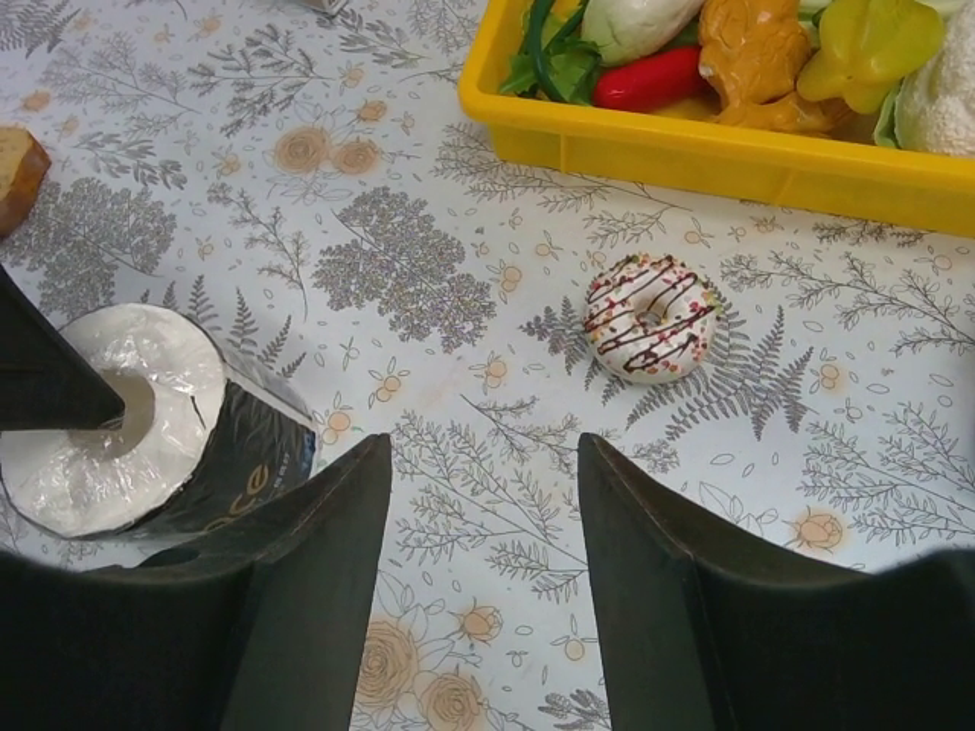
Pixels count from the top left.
Measuring each object's horizontal distance from the right edge of the image, which is closer, the white donut or the white roll?
=> The white donut
Scanning the photo from its left edge to its right, does the centre come after or before the white roll?
=> After
